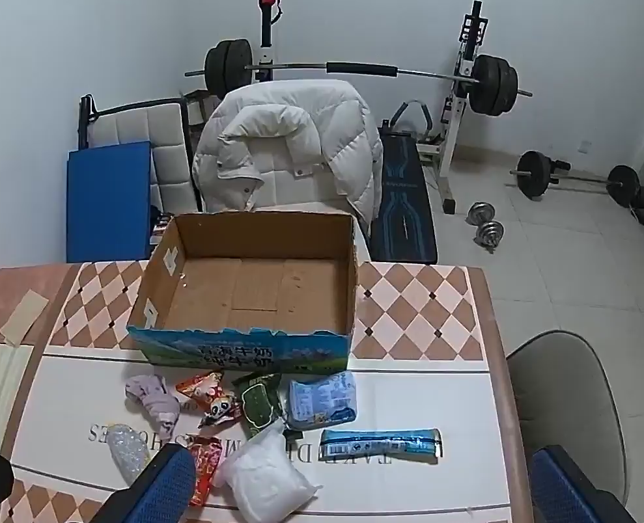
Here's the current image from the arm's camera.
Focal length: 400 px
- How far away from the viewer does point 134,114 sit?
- 4.2 feet
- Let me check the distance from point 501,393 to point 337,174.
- 3.1 feet
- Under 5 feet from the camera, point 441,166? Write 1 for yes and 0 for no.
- 0
